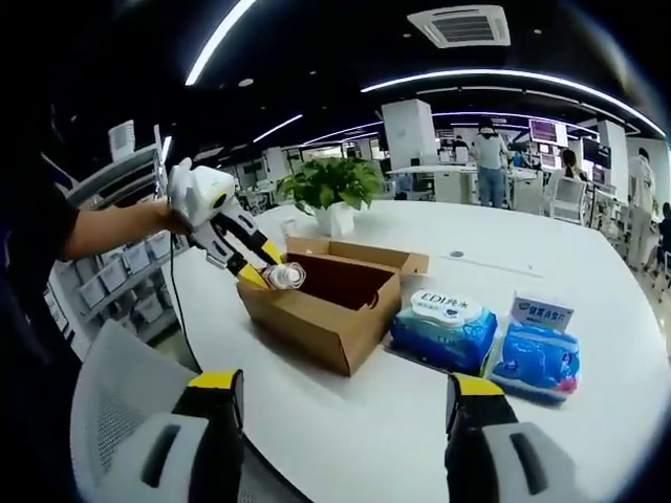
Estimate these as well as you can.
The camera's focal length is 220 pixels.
Distance of the point at x=523, y=206 from the lens in metres? A rough figure will do.
Answer:
2.2 m
Checking: how far is the point at x=470, y=126 from my camera right now in metres? A rough figure will do.
Answer:
4.7 m
What's the camera's distance to the point at x=344, y=397 in metres? A rough figure will do.
Answer:
0.3 m
Estimate the distance from the camera to the point at x=178, y=280. (in metres) A rough figure will do.
Answer:
0.8 m
